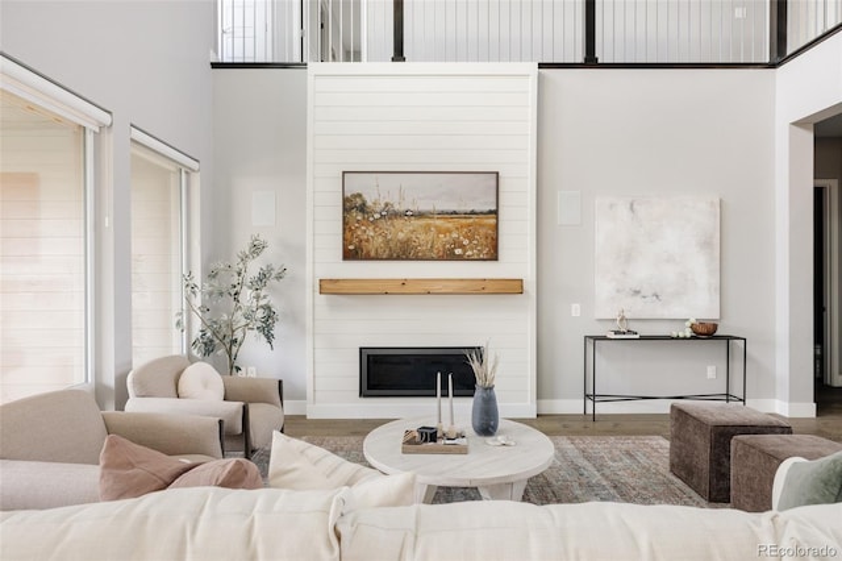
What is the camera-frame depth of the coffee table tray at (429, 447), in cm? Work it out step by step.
Edge pixels: (402, 442), (468, 444)
True span parallel to the image plane ≈ 34.0 cm
Apparent span = √((468 - 402)² + (444 - 442)²) = 66 px
Focal length ≈ 520 px
Depth = focal length · true span / apparent span = 520 · 34.0 / 66 = 267.9 cm
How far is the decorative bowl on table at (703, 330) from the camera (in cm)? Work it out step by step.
Edge pixels: (689, 327), (718, 329)
True span parallel to the image plane ≈ 25.8 cm
Apparent span = √((718 - 689)² + (329 - 327)²) = 29 px
Depth = focal length · true span / apparent span = 520 · 25.8 / 29 = 462.6 cm
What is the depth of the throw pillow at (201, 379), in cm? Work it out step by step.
Edge pixels: (177, 384), (224, 384)
True span parallel to the image plane ≈ 30.6 cm
Apparent span = 224 - 177 = 47 px
Depth = focal length · true span / apparent span = 520 · 30.6 / 47 = 338.6 cm
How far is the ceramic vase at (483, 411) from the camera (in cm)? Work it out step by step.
Edge pixels: (485, 387), (485, 437)
True span parallel to the image plane ≈ 28.0 cm
Apparent span = 437 - 387 = 50 px
Depth = focal length · true span / apparent span = 520 · 28.0 / 50 = 291.2 cm
